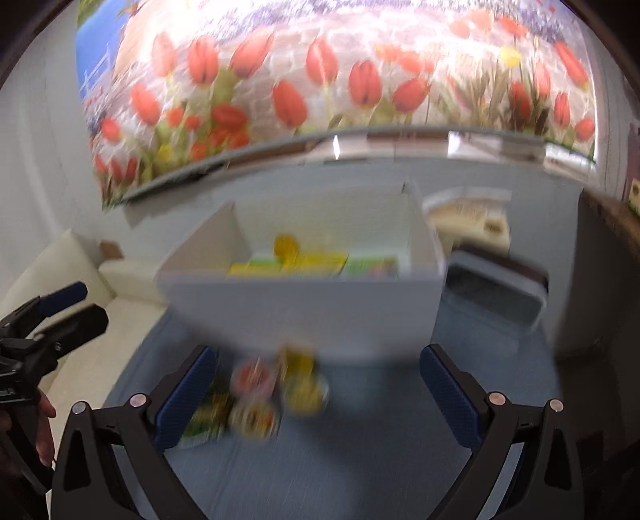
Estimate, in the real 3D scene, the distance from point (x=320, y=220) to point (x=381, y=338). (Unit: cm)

About 22.2 cm.

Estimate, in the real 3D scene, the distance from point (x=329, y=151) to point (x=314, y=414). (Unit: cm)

About 49.9 cm.

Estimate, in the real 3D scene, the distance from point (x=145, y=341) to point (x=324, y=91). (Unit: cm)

About 53.0 cm.

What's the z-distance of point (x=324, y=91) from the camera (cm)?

Roughly 35.1 cm.

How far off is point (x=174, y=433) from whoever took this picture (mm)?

It's 61 mm away.

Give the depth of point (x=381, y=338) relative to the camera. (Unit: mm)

Maybe 213 mm.

